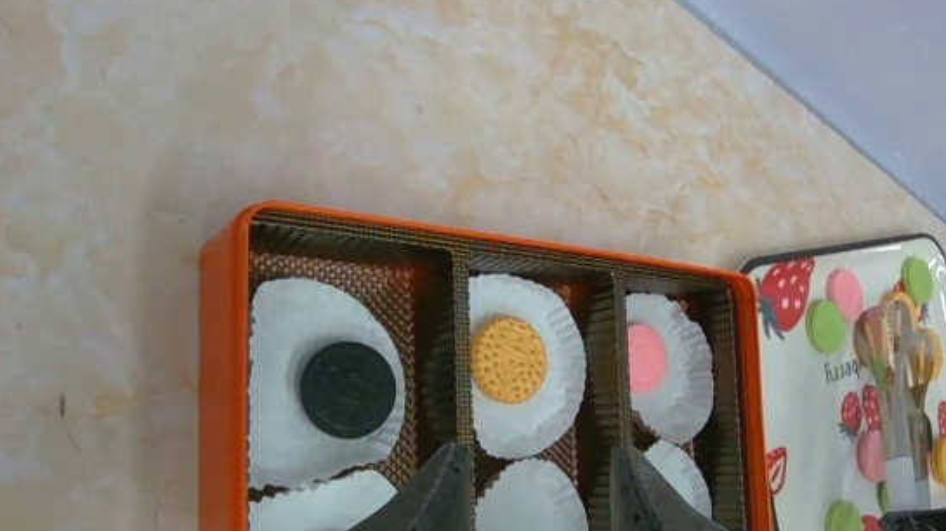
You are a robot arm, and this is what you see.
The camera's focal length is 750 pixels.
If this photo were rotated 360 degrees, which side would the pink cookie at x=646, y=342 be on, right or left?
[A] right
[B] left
A
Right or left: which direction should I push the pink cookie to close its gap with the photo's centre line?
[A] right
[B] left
B
